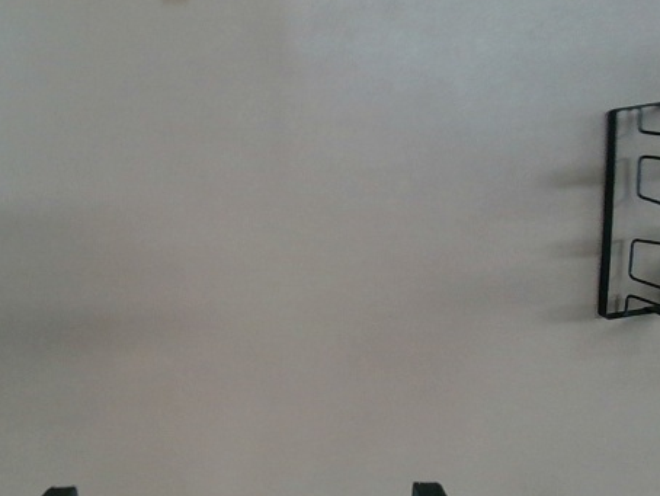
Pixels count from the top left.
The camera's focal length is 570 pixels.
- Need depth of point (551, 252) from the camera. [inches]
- About 24.4 in.
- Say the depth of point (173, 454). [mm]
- Close to 594 mm.
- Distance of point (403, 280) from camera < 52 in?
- Yes.
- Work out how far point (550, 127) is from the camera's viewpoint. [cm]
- Its depth is about 58.7 cm.
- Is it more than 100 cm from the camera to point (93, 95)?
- No.
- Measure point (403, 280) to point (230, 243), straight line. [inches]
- It comes to 7.2 in.
